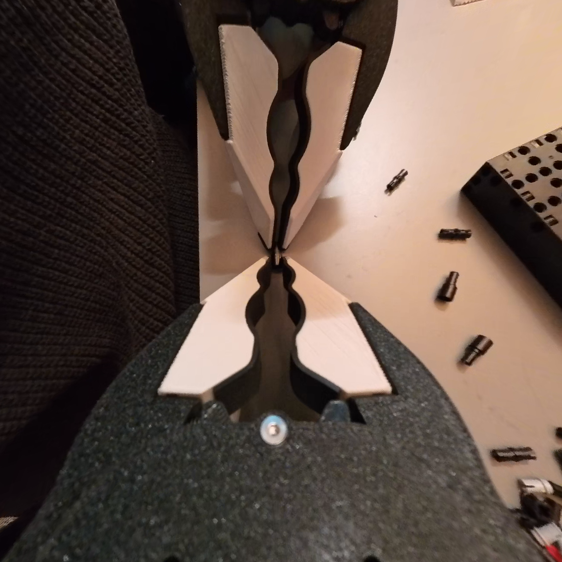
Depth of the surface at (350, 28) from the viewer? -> 0.103 metres
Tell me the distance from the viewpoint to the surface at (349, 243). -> 0.154 metres
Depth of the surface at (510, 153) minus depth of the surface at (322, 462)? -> 0.086 metres
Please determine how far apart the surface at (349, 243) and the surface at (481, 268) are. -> 0.078 metres
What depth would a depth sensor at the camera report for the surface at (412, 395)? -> 0.063 metres
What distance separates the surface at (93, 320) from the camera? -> 0.137 metres
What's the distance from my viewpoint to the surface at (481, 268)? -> 0.140 metres
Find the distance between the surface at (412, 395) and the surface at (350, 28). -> 0.146 metres
